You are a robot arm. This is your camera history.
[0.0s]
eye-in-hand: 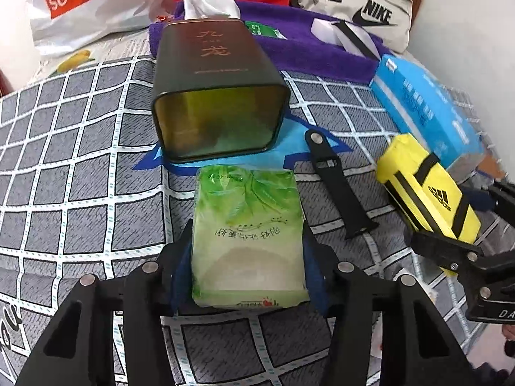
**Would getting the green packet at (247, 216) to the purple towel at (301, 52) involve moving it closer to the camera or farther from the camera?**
Farther

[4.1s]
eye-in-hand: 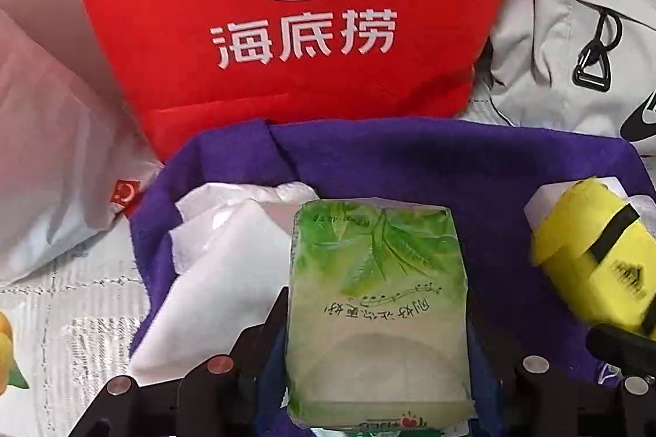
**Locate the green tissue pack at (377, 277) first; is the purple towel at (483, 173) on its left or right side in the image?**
Right

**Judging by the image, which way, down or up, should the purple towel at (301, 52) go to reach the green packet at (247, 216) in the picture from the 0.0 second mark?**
Down

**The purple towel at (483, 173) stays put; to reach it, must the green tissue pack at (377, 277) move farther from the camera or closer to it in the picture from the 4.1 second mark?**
Farther

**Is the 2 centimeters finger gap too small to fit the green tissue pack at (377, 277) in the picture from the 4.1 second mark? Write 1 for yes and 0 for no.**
1

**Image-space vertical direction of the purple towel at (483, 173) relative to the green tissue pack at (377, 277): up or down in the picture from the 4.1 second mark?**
Up

